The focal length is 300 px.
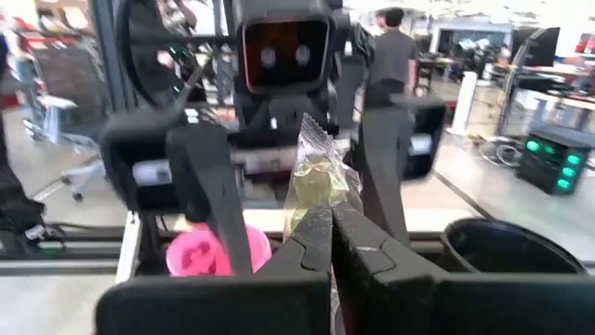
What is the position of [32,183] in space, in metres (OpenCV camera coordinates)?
(-2.280, 0.166, 2.577)

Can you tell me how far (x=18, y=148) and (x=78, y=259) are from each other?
12.770 ft

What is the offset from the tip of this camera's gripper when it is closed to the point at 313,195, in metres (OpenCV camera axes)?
(-0.003, -0.005, 0.023)

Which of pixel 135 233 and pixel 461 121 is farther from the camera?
pixel 461 121

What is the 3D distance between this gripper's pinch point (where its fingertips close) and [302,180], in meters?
0.031

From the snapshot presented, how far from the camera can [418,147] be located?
0.550 feet

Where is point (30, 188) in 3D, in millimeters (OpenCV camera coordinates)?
(-2233, 201, 2507)

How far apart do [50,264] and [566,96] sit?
409.6cm

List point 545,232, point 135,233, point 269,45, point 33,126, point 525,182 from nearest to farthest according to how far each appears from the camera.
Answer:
point 269,45 < point 135,233 < point 545,232 < point 525,182 < point 33,126

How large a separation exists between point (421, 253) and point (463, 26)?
499.2 centimetres

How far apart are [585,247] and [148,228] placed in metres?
2.760

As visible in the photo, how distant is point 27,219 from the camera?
0.558 m

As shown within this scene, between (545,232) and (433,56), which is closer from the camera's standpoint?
(545,232)

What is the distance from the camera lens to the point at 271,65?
15.9 centimetres

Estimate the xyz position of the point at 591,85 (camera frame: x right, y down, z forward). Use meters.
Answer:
(2.938, -0.787, 2.973)

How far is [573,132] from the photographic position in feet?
9.668

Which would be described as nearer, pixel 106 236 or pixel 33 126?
pixel 106 236

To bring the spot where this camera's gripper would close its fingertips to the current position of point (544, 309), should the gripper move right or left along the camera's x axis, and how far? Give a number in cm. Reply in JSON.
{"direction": "right", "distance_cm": 1.8}

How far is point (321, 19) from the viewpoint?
147mm

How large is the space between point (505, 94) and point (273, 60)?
4.325m

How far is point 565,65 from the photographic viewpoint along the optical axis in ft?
10.823

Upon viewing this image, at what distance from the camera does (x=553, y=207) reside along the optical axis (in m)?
2.577

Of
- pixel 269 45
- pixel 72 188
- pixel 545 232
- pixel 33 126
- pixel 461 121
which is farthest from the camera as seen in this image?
pixel 461 121

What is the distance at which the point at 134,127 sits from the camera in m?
0.149

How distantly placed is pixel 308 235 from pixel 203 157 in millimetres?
93

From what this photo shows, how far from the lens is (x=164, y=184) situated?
0.530ft

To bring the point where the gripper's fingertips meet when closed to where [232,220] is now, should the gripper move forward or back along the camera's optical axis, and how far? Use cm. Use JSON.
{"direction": "forward", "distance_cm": 4.3}
